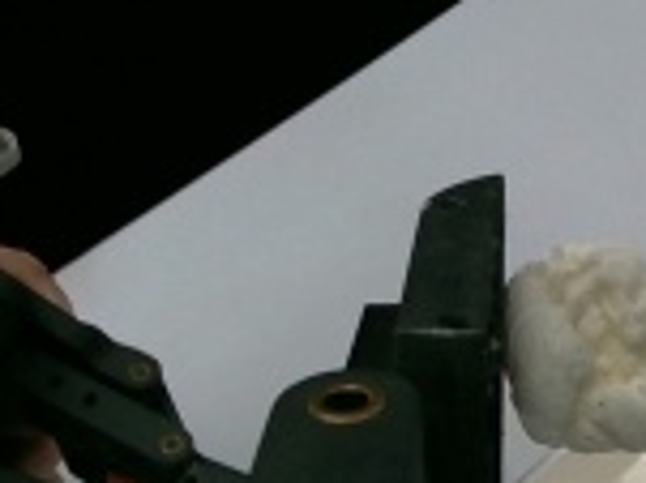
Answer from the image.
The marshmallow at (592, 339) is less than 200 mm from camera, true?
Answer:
yes
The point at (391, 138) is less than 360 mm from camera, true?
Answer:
no
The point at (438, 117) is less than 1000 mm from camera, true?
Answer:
yes
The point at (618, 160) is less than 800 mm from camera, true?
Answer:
yes
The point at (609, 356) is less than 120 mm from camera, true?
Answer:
yes
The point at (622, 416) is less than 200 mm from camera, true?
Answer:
yes
